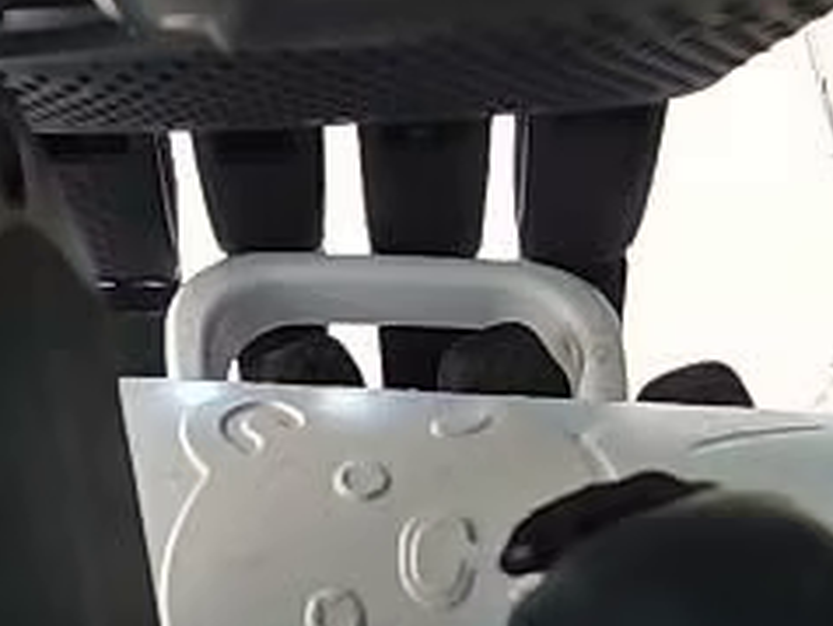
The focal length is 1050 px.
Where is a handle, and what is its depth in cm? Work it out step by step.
Pixel: (243, 299)
Edge pixels: (169, 311), (620, 334)
Apparent size = √((620 − 169)² + (334 − 311)²) = 452 px
Actual size ≈ 5.6 cm
Depth = focal length × actual size ÷ apparent size = 1050 × 5.6 ÷ 452 = 13.0 cm
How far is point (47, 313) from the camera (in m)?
0.06
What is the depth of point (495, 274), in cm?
13.4
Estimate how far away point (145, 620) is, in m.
0.06
